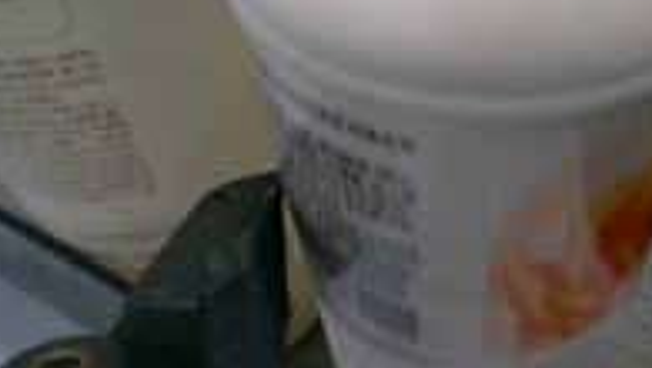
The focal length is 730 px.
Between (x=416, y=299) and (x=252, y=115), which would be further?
(x=252, y=115)

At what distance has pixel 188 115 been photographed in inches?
5.46

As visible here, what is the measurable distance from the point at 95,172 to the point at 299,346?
0.337 ft

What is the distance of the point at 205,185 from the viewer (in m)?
0.153

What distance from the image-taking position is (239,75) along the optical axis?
13.8cm

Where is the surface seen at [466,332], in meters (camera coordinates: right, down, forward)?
(0.021, 0.022, 0.104)

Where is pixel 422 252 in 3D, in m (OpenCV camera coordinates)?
(0.012, 0.008, 0.087)

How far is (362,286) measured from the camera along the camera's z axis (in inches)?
3.48

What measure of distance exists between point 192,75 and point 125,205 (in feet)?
0.115

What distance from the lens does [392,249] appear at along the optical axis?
3.14 inches

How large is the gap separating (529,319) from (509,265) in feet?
0.045

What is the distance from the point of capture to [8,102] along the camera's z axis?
0.132 meters

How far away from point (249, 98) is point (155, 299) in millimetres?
73

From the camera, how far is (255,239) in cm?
8.9

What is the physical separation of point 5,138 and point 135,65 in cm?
3.3

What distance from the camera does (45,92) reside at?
0.425 feet

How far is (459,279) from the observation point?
96 millimetres

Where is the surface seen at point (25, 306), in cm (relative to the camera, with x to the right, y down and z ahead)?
(-9.9, 4.1, 25.4)
